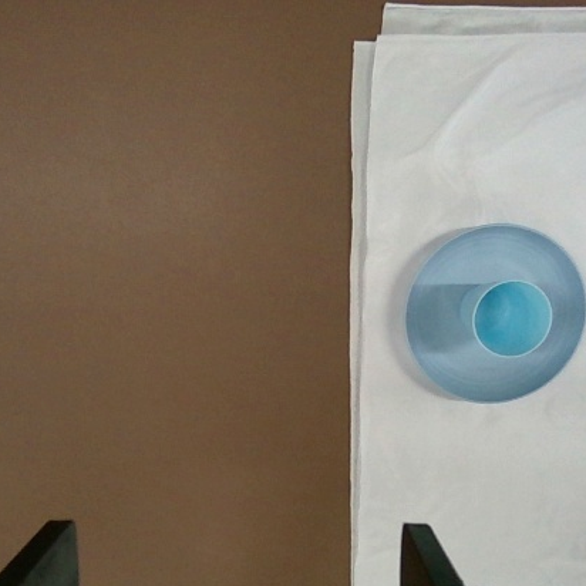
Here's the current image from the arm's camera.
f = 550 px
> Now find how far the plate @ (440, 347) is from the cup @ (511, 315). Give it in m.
Best guess: 0.082m.
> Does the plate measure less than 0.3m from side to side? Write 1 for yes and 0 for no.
1
